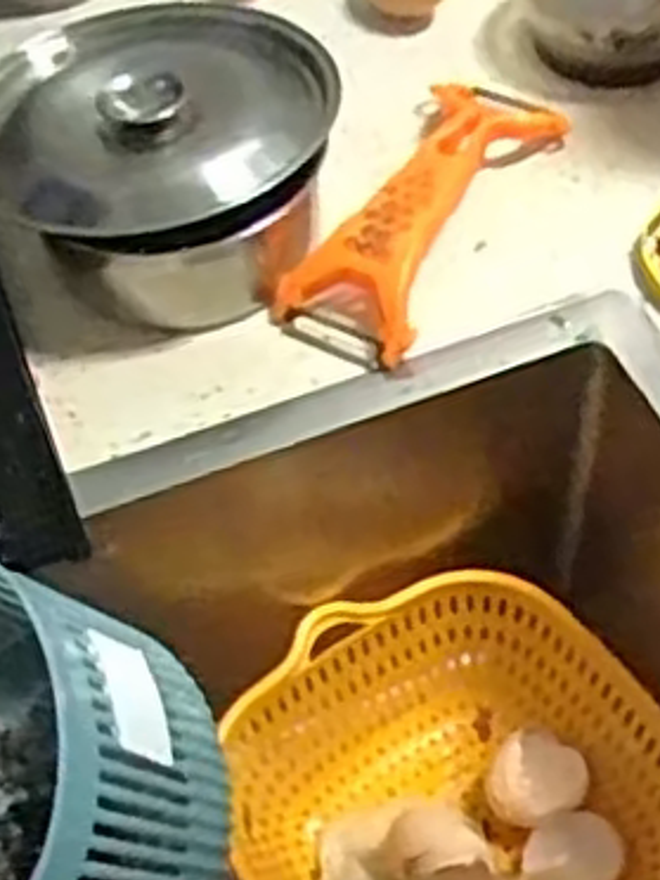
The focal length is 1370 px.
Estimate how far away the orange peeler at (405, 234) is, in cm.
63.5
